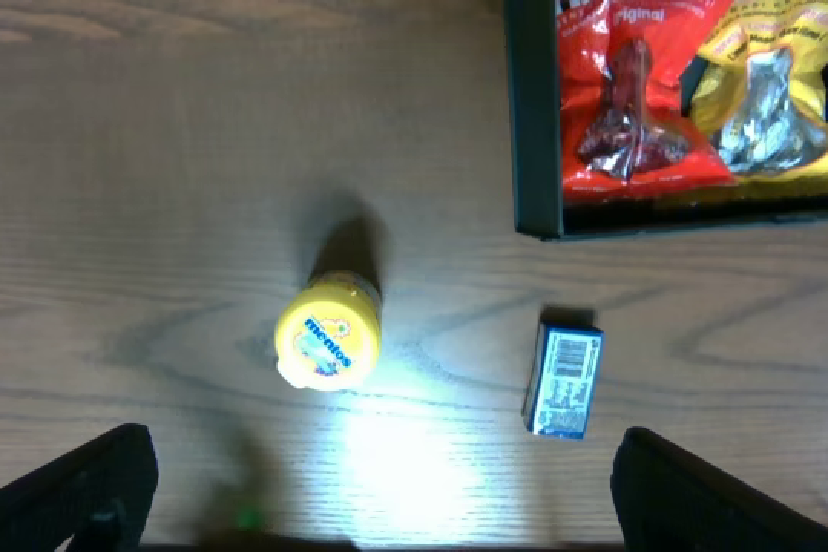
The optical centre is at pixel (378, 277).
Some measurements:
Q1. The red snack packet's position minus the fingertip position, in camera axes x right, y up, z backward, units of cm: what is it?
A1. 14.8, 10.3, -18.5

